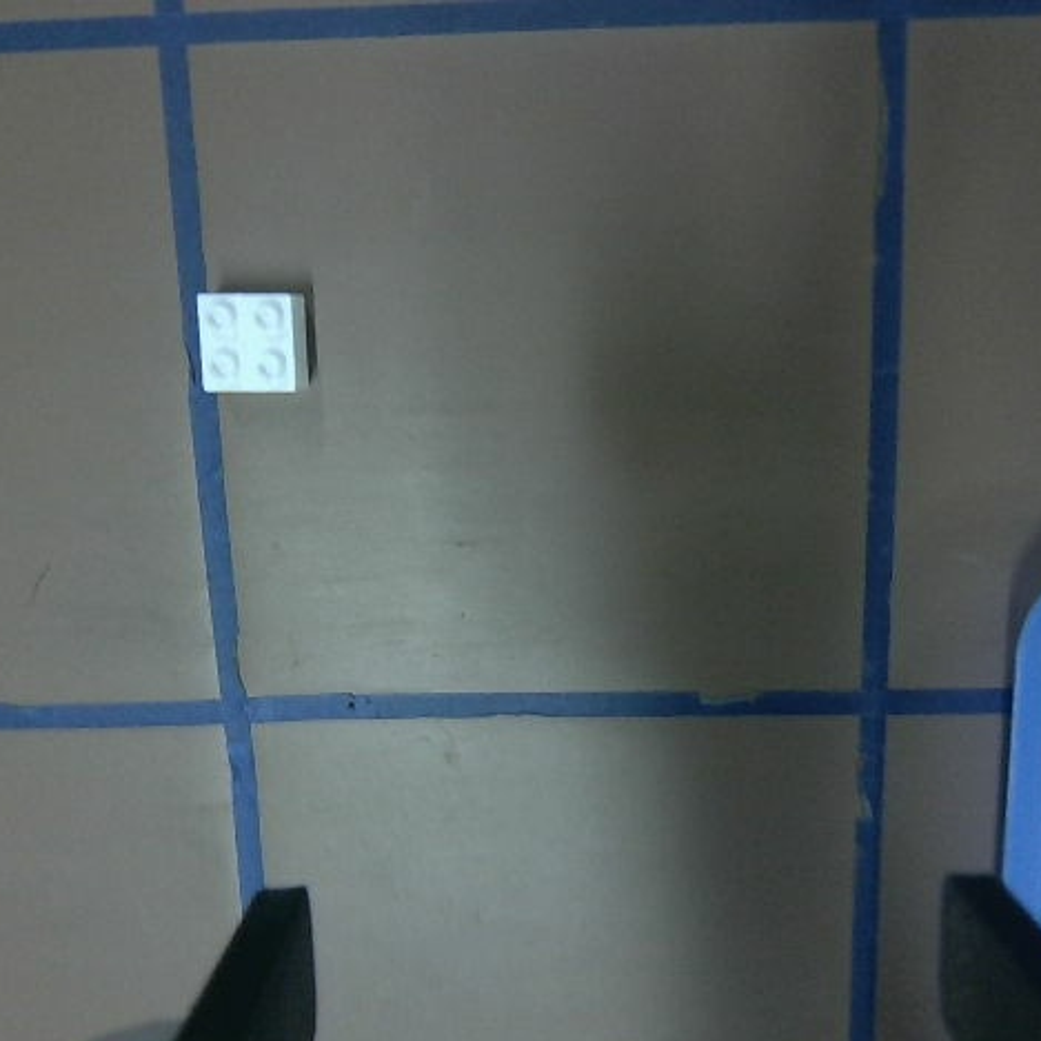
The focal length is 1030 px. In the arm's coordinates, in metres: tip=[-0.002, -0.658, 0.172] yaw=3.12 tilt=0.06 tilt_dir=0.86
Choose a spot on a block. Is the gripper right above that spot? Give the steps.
Block: pixel (249, 331)
Going straight down, the gripper lands at: (600, 591)
Offset right in the image ≈ -0.122 m
Offset up in the image ≈ 0.097 m
Image right, in the arm's axes = (cos(yaw), sin(yaw)) = (cos(3.12), sin(3.12)) = (-1.000, 0.022)
Image up, in the arm's axes = (-sin(yaw), cos(yaw)) = (-0.022, -1.000)
Move = offset right * image right + offset up * image up = -0.122 * (-1.000, 0.022) + 0.097 * (-0.022, -1.000) = (0.120, -0.100) m
Target = tip + move = (-0.002, -0.658) + (0.120, -0.100) = (0.118, -0.758) m
Distance to move = sqrt(0.120^2 + (-0.100)^2) = 0.156 m
Lined up (within 0.02 m)? 0.156 >= 0.02, so no
